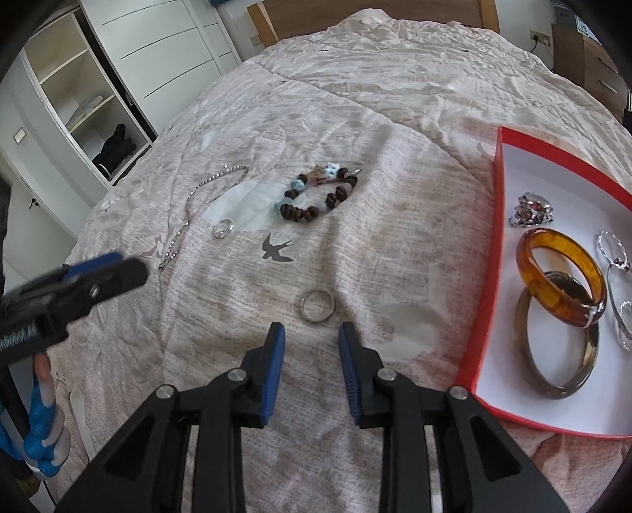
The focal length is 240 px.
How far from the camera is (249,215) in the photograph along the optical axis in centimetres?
19.7

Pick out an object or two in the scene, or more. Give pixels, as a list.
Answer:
- small ring (222, 229)
- grey bangle (561, 379)
- chain necklace (187, 223)
- silver ring (317, 306)
- white wardrobe (99, 99)
- beaded bracelet (316, 193)

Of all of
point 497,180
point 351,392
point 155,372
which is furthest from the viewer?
point 155,372

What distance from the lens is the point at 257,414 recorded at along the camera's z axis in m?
0.062

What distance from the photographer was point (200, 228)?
0.205m

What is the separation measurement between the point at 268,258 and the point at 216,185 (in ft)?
0.488

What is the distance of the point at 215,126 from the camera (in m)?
0.401

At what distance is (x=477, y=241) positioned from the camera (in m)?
0.123

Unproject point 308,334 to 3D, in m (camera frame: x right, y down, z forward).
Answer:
(-0.002, 0.038, 0.130)

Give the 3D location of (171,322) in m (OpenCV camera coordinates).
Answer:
(-0.113, 0.046, 0.167)

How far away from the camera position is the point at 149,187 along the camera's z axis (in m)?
0.350

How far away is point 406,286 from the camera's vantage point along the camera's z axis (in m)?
0.123

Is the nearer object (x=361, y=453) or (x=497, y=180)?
(x=361, y=453)

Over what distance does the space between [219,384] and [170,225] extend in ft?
0.773

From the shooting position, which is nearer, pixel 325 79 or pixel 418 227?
pixel 418 227

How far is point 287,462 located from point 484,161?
25.5 centimetres

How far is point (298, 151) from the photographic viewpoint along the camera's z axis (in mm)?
232

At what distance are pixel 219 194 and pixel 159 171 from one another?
27.7cm
